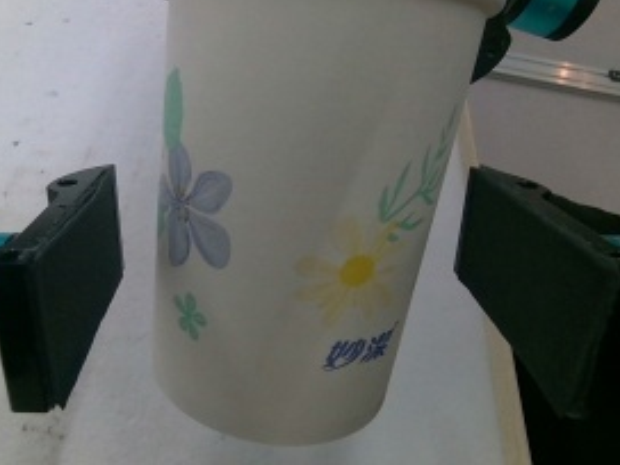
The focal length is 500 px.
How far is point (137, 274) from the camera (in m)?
0.188
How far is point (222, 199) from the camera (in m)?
0.084
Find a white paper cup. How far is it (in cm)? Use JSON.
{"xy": [322, 42], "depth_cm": 6.3}
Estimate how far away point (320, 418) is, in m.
0.094
